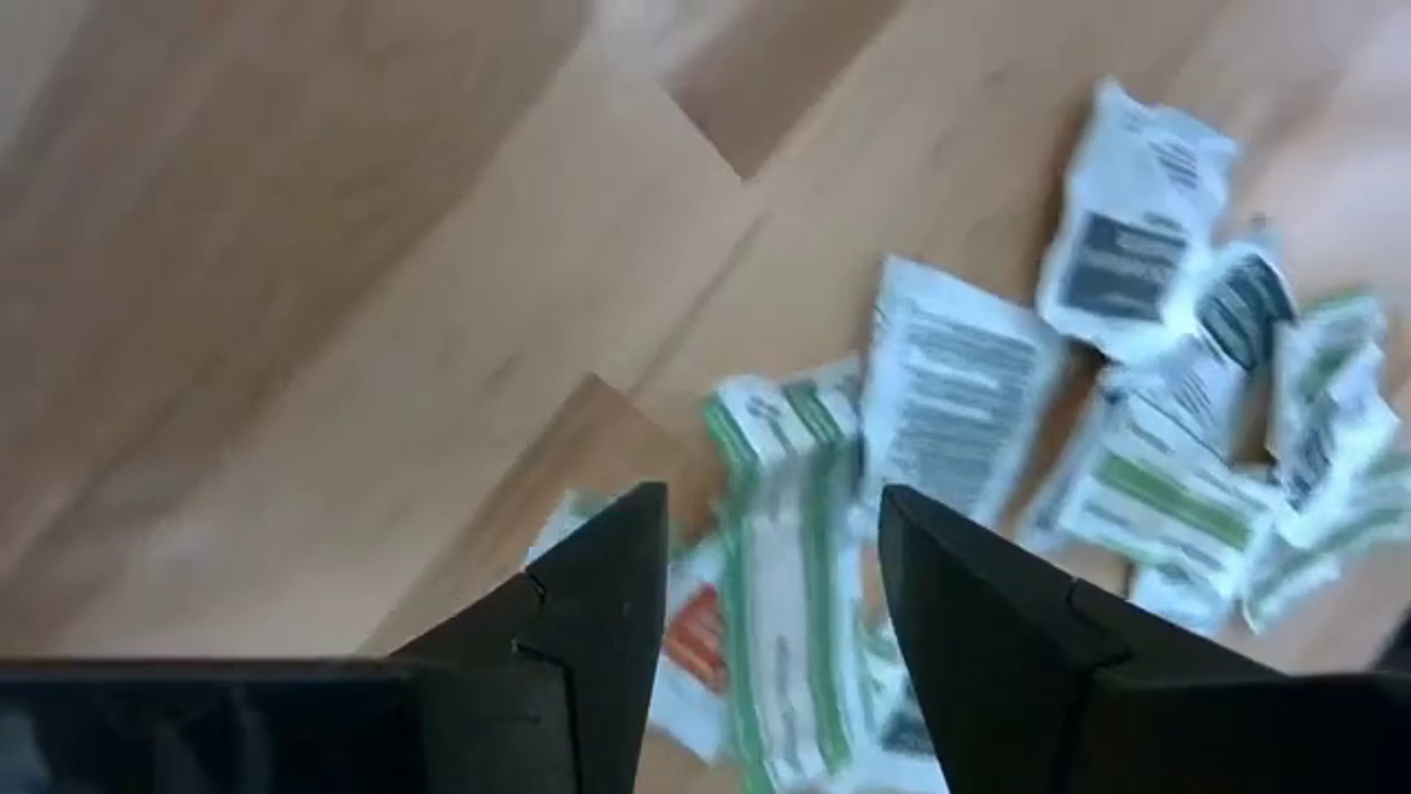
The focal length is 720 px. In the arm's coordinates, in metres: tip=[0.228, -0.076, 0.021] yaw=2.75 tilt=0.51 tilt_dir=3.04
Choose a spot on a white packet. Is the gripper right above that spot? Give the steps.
White packet: pixel (1154, 157)
Where the gripper would land: (712, 488)
Error right in the image ≈ 0.099 m
Error up in the image ≈ 0.061 m
Image right, in the arm's axes = (cos(yaw), sin(yaw)) = (cos(2.75), sin(2.75)) = (-0.924, 0.382)
Image up, in the arm's axes = (-sin(yaw), cos(yaw)) = (-0.382, -0.924)
Move = error right × image right + error up × image up = 0.099 × (-0.924, 0.382) + 0.061 × (-0.382, -0.924) = (-0.115, -0.019) m
New position = tip + move = (0.228, -0.076) + (-0.115, -0.019) = (0.113, -0.095) m
Length of the move = √((-0.115)² + (-0.019)²) = 0.117 m
Lined up (within 0.02 m)? 0.117 ≥ 0.02, so no
